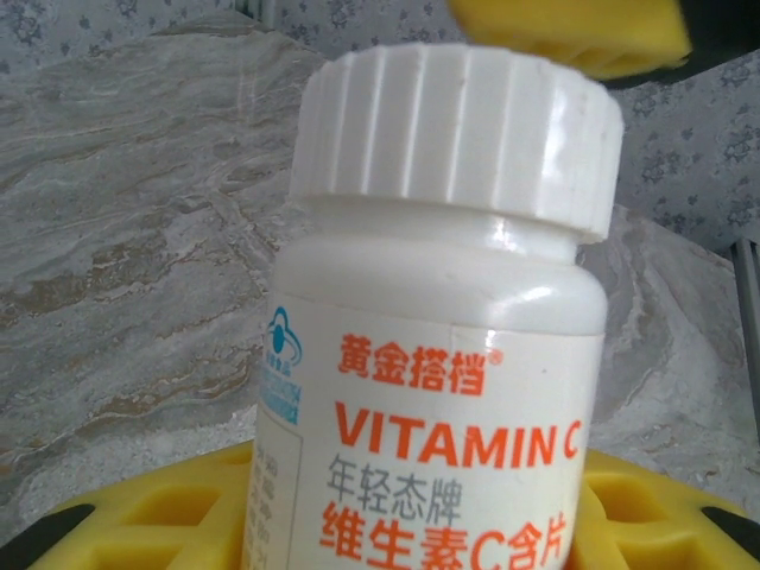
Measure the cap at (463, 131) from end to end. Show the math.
Real size ≈ 3.7 cm
Opposite edges: (302, 107), (619, 156)
Size in the image = sqrt((619 - 302)^2 + (156 - 107)^2) = 321 px
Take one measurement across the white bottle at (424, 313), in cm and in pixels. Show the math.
Real size ≈ 3.8 cm
Opposite edges: (269, 297), (602, 332)
Size in the image = sqrt((602 - 269)^2 + (332 - 297)^2) = 335 px
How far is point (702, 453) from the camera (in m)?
0.347
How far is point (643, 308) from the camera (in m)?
0.438
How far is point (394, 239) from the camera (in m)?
0.047
